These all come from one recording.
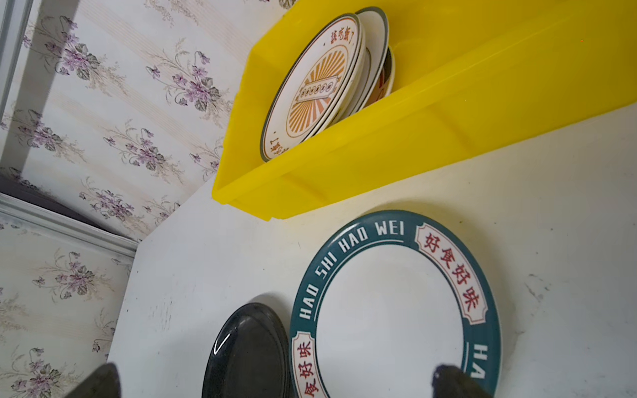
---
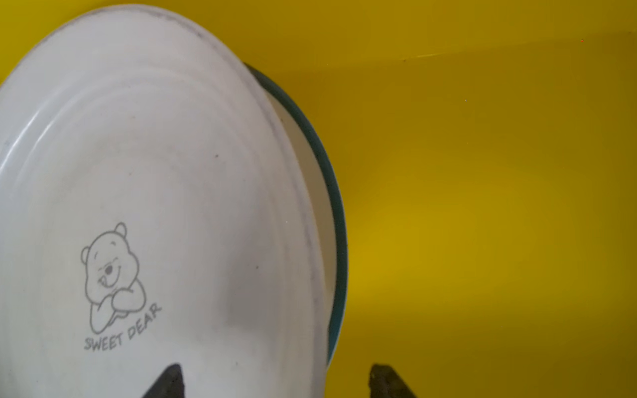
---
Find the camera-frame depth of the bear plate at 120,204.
13.2 cm
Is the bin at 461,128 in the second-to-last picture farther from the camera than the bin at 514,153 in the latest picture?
yep
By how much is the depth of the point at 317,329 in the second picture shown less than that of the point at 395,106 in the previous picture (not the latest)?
14.6 cm
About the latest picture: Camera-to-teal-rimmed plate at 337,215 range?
12.5 cm
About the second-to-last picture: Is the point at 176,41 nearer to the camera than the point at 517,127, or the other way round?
the point at 517,127
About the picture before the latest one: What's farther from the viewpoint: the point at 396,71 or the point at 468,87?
the point at 396,71
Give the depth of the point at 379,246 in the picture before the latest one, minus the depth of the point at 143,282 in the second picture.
17.9 cm
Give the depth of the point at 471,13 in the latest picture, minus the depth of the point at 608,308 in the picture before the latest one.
-4.3 cm
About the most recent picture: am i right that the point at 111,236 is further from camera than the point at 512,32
nope
